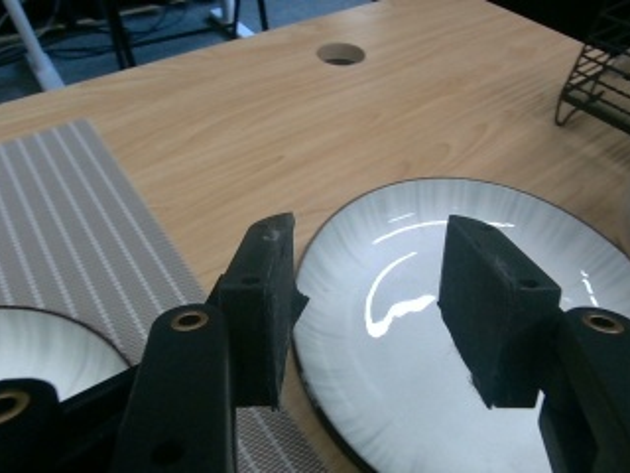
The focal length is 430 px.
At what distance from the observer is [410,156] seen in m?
0.327

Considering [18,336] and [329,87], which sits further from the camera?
[329,87]

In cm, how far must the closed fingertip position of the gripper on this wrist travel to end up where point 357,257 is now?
12.4

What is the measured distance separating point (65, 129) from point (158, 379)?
0.347 meters

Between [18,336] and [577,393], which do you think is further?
[18,336]

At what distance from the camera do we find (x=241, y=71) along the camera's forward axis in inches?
15.95

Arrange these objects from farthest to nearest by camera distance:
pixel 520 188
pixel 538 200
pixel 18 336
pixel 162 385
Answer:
1. pixel 520 188
2. pixel 538 200
3. pixel 18 336
4. pixel 162 385

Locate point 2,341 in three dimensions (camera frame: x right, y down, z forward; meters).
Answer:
(-0.143, 0.048, 0.199)

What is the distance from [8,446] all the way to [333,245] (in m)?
0.183

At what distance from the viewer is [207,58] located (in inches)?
16.63

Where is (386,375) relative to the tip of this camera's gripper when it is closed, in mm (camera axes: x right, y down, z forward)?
(19, 58, 87)

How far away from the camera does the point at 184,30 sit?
177.5 cm

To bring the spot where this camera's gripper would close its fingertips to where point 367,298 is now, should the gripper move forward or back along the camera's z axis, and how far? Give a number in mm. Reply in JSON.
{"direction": "forward", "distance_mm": 114}

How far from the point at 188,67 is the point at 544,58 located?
365 millimetres

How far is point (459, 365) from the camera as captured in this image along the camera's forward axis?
0.205m

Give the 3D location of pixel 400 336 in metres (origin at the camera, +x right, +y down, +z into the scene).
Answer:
(0.044, 0.050, 0.215)

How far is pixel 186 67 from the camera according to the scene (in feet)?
1.338

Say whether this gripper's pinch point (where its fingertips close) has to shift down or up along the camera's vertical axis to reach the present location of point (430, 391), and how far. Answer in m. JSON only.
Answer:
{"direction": "down", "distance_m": 0.065}

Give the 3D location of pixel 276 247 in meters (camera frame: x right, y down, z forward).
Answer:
(-0.008, 0.002, 0.091)

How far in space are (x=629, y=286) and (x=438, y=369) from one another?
0.349 ft

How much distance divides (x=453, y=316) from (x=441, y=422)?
0.111 m

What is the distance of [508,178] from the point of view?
1.028ft

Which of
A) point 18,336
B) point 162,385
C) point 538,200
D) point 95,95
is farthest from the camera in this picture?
point 95,95

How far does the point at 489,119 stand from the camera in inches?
14.31

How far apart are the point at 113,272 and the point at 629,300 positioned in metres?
0.278

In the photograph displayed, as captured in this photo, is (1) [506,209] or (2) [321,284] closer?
(2) [321,284]

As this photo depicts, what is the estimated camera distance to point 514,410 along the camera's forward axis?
0.629 feet
